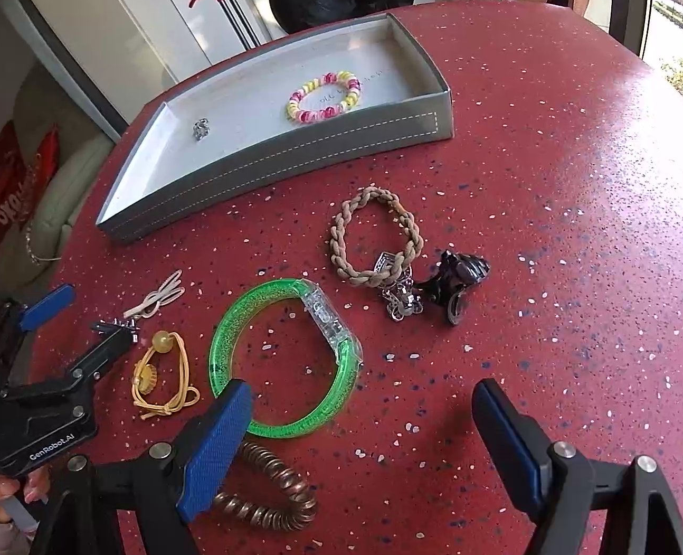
Next: depth of the surface at [96, 374] minus depth of the surface at [459, 513]. Measure in metres.
Answer: 0.049
What distance is the surface at [398, 474] from the camera at in metres?
Answer: 0.112
What is the distance between the surface at [398, 474] and the surface at [96, 374], measured point to point in metres?
Answer: 0.173
distance from camera to the surface at [591, 442] in metres?
Answer: 0.090
which of the surface at [501, 340] and the surface at [419, 56] does the camera see from farther away
Answer: surface at [419, 56]
Depth reading at the surface at [288, 483] in metres?
Answer: 0.109
